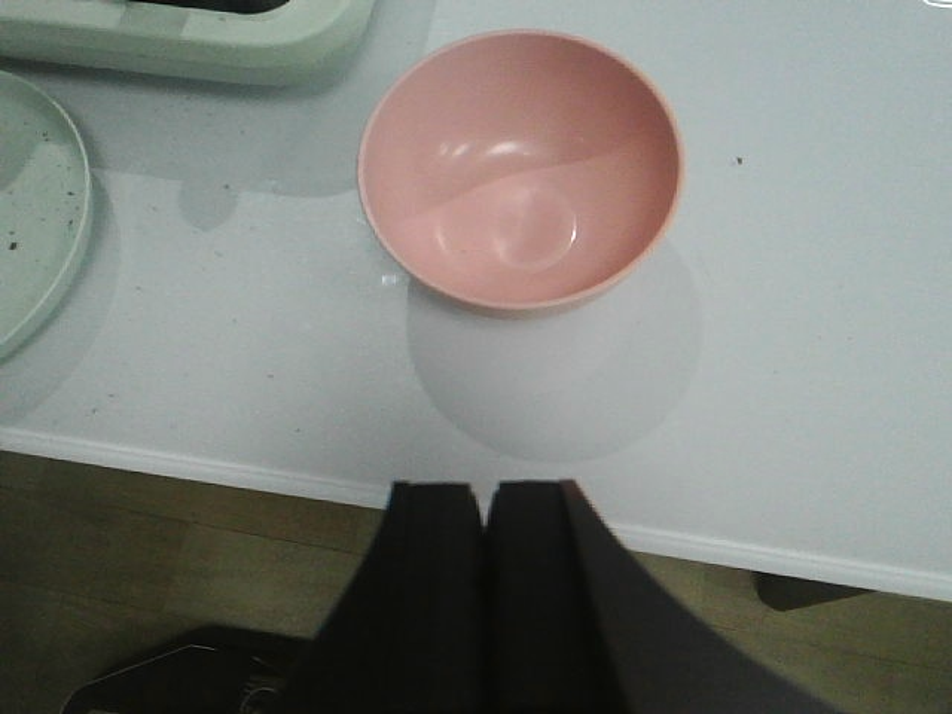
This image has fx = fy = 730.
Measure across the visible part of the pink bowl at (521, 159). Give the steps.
Actual span ~ 13.4 cm
Opposite edges: (359, 170), (680, 170)
Span in the image = 680 - 359 = 321 px
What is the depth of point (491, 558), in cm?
9.3
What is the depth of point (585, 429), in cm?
31.6
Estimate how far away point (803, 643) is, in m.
0.945
